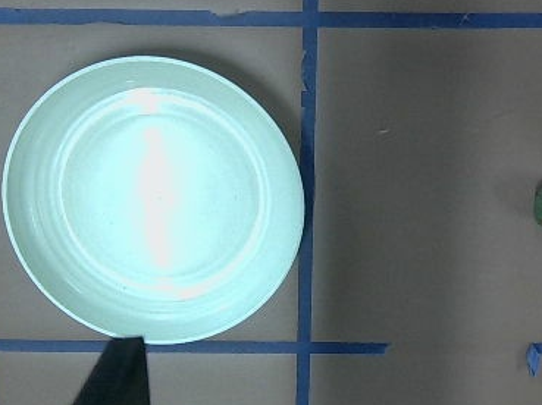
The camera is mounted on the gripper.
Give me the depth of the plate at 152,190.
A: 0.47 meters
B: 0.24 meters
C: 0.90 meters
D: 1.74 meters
A
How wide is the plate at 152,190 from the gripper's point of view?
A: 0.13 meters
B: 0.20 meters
B
